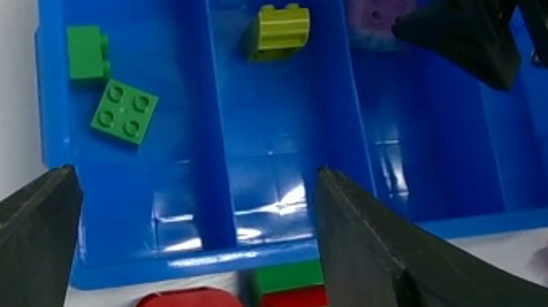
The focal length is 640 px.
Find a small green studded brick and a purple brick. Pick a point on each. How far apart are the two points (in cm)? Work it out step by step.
Small green studded brick: at (125, 110), depth ≈ 37.5 cm
Purple brick: at (375, 5), depth ≈ 40.4 cm
Difference across the image ≈ 16.9 cm
Depth difference = 40.4 − 37.5 = 2.9 cm
Straight-line distance = √(difference across the image² + depth difference²) = √(16.9² + 2.9²) = 17.1 cm
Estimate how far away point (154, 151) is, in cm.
39.2
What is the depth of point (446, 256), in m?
0.090
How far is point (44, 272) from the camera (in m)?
0.124
